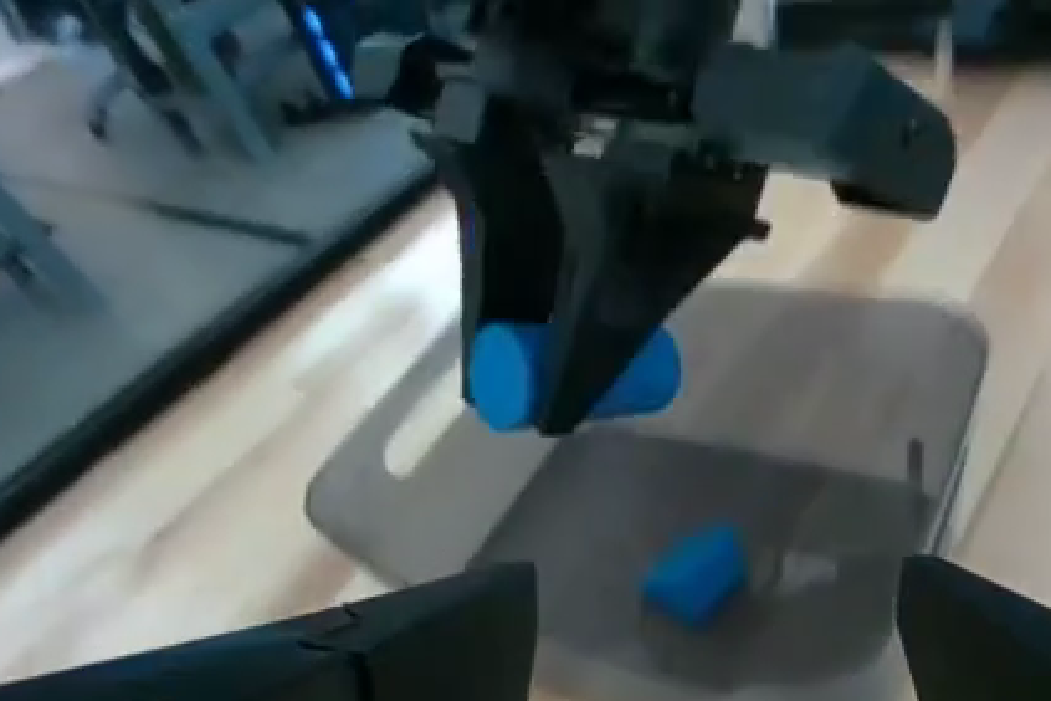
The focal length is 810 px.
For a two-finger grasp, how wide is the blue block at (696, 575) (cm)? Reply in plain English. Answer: The estimated width of the blue block at (696, 575) is 3.8 centimetres.
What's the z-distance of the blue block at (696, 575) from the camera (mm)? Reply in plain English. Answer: The range from the camera to the blue block at (696, 575) is 282 millimetres.
